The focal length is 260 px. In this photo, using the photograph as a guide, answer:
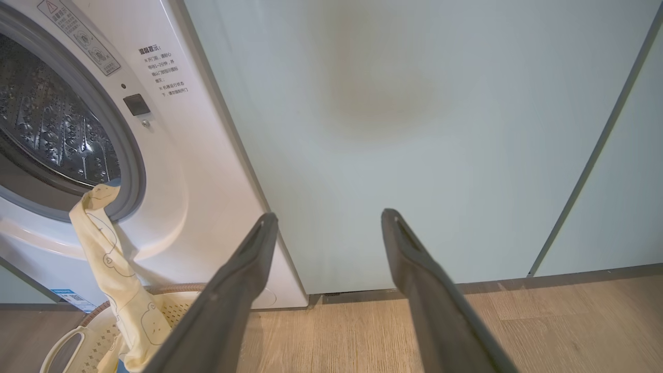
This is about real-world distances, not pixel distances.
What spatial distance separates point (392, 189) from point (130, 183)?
36.9 centimetres

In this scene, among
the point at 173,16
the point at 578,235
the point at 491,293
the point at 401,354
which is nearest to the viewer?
the point at 173,16

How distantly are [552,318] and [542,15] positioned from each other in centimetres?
52.9

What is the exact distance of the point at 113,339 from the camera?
499 mm

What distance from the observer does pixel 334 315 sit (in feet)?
1.76

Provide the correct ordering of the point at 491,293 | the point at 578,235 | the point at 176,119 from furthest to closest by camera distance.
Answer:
the point at 491,293, the point at 578,235, the point at 176,119

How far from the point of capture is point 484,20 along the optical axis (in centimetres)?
21.2

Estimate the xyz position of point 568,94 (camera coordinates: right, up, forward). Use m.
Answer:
(0.244, 0.096, 0.250)

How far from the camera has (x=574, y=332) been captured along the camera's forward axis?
1.431 ft

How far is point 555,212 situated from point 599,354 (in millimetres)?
293

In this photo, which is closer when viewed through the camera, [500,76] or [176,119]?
[500,76]

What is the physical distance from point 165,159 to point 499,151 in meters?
0.42

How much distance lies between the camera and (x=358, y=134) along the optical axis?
0.923 ft

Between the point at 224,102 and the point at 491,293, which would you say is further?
the point at 491,293

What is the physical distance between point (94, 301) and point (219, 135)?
0.60 metres

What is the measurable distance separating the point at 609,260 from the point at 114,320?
94.8cm

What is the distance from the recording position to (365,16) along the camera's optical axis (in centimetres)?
21.2

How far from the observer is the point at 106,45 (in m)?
0.24

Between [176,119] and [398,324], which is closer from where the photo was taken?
[176,119]

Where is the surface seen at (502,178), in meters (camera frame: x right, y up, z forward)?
(0.216, 0.011, 0.317)

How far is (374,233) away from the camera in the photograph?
0.38m

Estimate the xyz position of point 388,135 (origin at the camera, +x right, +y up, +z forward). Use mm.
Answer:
(64, 57, 282)

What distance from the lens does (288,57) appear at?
0.23 m
